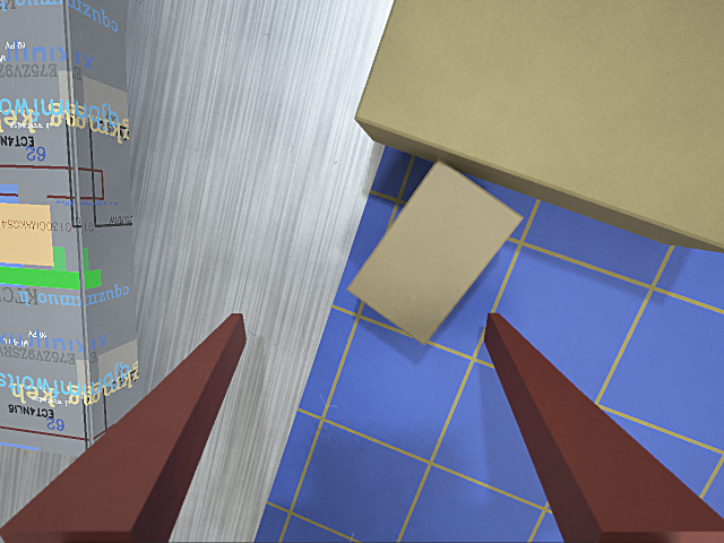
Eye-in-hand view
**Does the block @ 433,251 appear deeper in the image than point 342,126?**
no

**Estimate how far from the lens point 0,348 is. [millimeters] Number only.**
158

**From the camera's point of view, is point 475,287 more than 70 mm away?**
yes

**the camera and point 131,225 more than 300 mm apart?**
no

